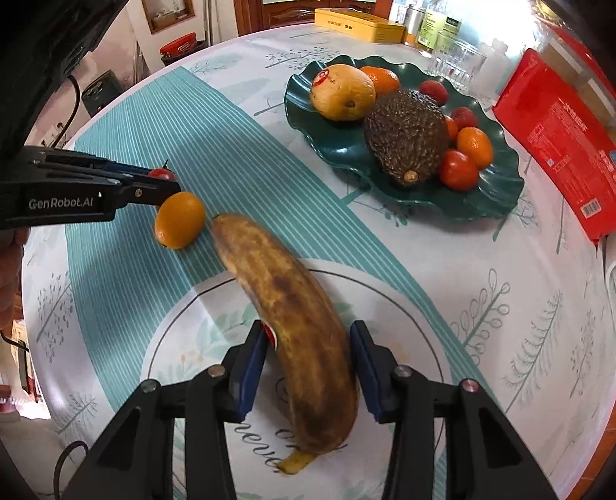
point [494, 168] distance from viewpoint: 16.0 cm.
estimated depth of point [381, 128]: 12.2 cm.
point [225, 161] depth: 16.6 cm.
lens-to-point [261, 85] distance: 20.6 cm.
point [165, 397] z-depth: 6.4 cm.
